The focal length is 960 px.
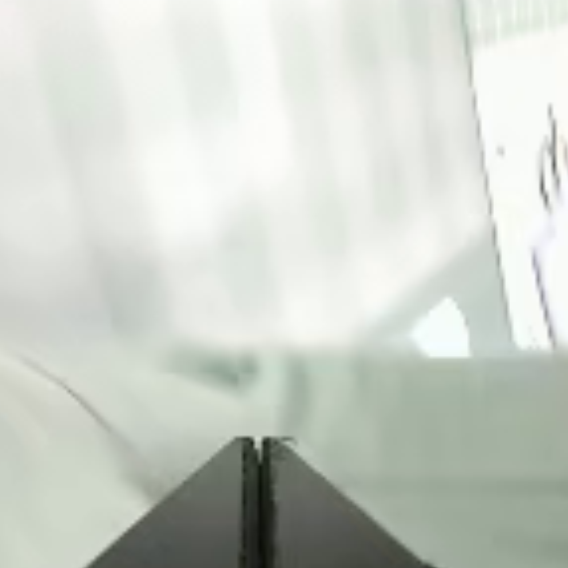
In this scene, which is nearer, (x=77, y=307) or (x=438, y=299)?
(x=77, y=307)

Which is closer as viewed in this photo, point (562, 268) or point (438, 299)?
point (438, 299)

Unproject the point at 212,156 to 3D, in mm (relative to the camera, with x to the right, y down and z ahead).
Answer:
(-28, -50, 379)

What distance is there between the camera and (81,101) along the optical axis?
1.019 ft

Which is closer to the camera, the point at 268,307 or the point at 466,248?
the point at 268,307

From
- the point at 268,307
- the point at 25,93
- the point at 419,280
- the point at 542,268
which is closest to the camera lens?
the point at 25,93

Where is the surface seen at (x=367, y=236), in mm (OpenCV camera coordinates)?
(44, -25, 502)

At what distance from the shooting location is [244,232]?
0.40 metres

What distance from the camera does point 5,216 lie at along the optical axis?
28.4cm

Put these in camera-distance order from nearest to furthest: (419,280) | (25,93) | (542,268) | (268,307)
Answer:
(25,93), (268,307), (419,280), (542,268)

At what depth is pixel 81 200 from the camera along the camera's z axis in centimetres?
31.2

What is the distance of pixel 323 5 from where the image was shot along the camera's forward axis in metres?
0.46

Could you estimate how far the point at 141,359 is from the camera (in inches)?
13.34

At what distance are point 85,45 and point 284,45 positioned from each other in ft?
0.44

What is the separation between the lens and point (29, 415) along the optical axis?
29.4 cm

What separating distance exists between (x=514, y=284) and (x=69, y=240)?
0.47 metres

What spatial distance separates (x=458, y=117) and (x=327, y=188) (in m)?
0.19

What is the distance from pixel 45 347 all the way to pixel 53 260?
2.8cm

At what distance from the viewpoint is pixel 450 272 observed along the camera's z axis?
60.6 centimetres

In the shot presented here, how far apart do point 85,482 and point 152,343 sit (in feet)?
0.19

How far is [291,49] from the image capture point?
0.43 meters

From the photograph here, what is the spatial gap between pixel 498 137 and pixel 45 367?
1.547 ft

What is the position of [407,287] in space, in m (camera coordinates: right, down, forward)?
(0.070, 0.002, 0.545)
